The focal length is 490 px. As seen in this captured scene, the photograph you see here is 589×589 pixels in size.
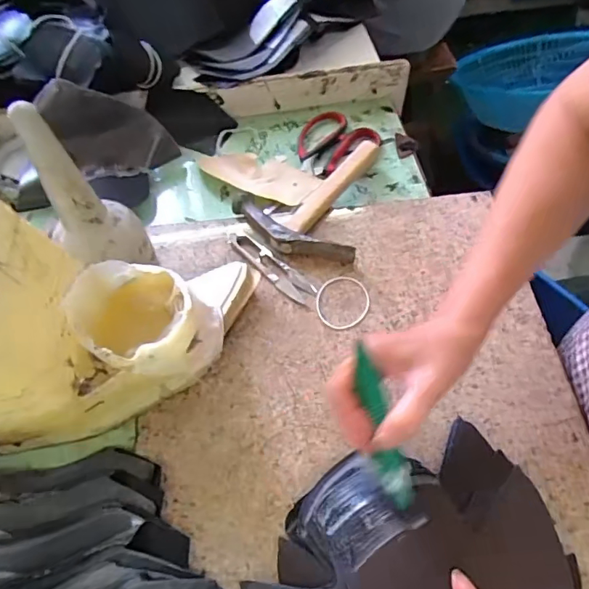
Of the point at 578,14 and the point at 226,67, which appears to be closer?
the point at 226,67

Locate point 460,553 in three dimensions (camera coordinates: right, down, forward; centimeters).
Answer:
(11.6, 18.1, 33.5)

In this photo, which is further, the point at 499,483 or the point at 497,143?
the point at 497,143

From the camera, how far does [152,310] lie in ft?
1.39

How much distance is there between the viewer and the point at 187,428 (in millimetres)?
427

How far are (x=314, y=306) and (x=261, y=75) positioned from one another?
32.8 centimetres

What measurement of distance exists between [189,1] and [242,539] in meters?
0.67

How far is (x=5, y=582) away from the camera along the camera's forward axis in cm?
33.6

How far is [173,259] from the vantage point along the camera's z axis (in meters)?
0.52

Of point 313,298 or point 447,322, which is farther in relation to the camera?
point 313,298

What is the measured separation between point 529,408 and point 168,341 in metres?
0.31

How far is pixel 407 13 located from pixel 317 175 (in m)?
0.70

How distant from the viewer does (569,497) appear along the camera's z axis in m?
0.39

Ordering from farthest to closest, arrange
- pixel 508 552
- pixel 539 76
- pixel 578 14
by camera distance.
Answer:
pixel 578 14 > pixel 539 76 > pixel 508 552

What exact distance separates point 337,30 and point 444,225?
0.35 m

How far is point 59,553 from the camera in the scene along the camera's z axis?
1.184 ft

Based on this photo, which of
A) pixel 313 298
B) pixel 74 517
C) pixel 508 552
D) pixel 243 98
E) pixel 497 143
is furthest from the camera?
pixel 497 143

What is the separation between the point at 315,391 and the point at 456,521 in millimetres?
155

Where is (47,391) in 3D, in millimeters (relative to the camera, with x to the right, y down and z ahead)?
(-177, 69, 353)

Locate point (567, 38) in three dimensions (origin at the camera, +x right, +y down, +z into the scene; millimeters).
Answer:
(854, -798, 1516)

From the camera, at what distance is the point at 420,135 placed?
1274 millimetres

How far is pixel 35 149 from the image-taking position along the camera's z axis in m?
0.39

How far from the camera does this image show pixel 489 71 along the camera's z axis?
1.49m
